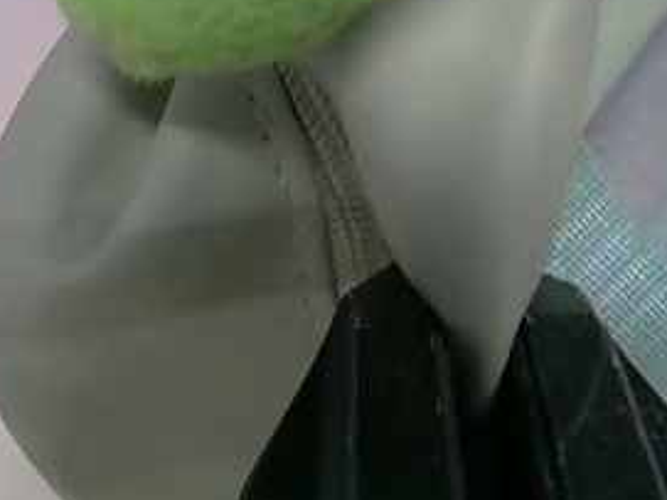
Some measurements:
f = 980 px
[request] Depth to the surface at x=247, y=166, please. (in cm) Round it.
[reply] About 10 centimetres.
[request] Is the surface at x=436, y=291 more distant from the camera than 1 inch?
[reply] Yep
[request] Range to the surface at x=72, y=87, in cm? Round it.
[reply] 11 centimetres.
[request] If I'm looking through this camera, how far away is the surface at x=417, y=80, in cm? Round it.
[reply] Depth: 7 centimetres.
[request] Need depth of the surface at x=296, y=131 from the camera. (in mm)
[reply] Its depth is about 92 millimetres.
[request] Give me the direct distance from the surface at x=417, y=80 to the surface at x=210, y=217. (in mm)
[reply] ~37 millimetres
